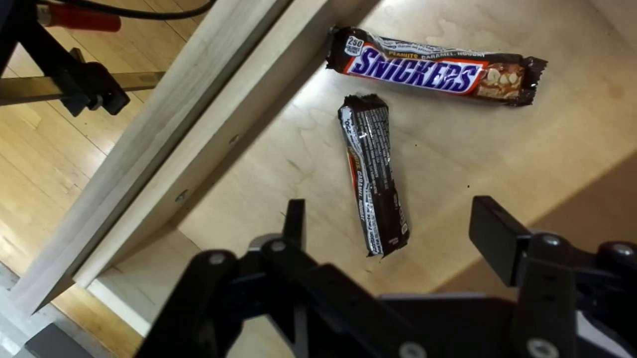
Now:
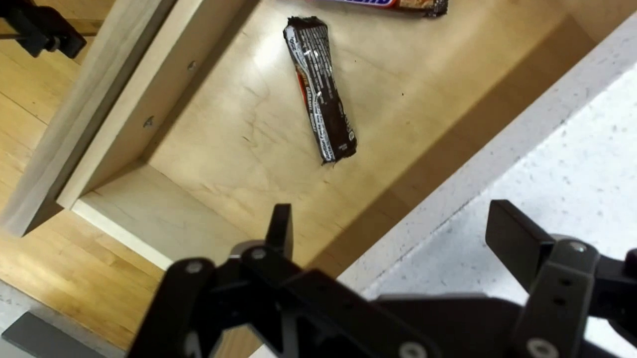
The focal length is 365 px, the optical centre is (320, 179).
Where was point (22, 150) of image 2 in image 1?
[68, 167]
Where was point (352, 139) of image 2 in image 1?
[405, 232]
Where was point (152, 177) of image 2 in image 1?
[179, 246]
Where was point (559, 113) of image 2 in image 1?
out of view
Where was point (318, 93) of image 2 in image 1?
[372, 182]
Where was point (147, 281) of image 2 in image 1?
hidden
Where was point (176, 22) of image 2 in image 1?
[221, 109]
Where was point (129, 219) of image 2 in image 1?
[147, 300]
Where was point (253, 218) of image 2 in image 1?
hidden
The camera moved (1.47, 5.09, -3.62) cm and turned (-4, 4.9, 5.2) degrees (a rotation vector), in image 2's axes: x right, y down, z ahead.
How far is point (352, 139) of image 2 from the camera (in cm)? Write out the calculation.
Same point in image 1: (405, 232)
Lens distortion: small
With the camera's turn undone = (405, 232) rotated by (4, -4.9, -5.2) degrees = (375, 199)
Disparity in y = 199 - 139 = 60 px
Pixels from centre = 199 - 179 = 20 px
Depth = (focal length * move down - pixels from centre * move ahead) / disparity = (365 * 5.09 - 20 * (-3.62)) / 60 = (1857.85 - (-72.4)) / 60 = 1930.25 / 60 = 32.2 cm
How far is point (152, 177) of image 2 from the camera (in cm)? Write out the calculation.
Same point in image 1: (179, 246)
Lens distortion: small
With the camera's turn undone = (179, 246) rotated by (4, -4.9, -5.2) degrees = (150, 236)
Disparity in y = 236 - 177 = 59 px
Pixels from centre = 236 - 179 = 57 px
Depth = (focal length * move down - pixels from centre * move ahead) / disparity = (365 * 5.09 - 57 * (-3.62)) / 59 = (1857.85 - (-206.34)) / 59 = 2064.19 / 59 = 35.0 cm
